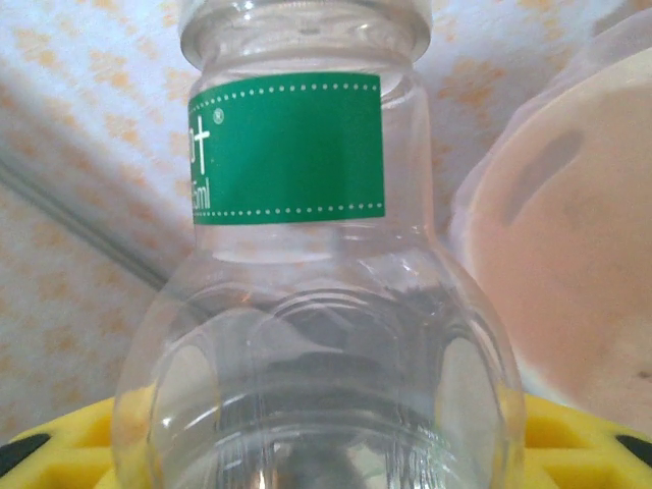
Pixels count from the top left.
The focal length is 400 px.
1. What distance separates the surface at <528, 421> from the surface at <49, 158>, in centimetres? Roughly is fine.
About 77 cm.
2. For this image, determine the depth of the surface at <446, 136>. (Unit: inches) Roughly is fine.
About 16 in.
